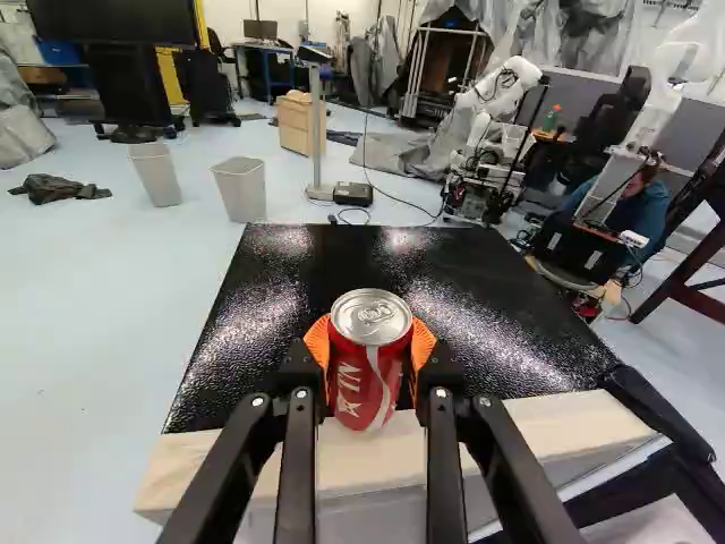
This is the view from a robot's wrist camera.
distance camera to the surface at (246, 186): 1.82 meters
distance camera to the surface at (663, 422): 0.25 meters
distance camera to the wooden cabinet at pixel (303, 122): 3.10 meters
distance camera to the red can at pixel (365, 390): 0.19 meters
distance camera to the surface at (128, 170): 2.44 meters
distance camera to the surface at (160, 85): 3.03 meters
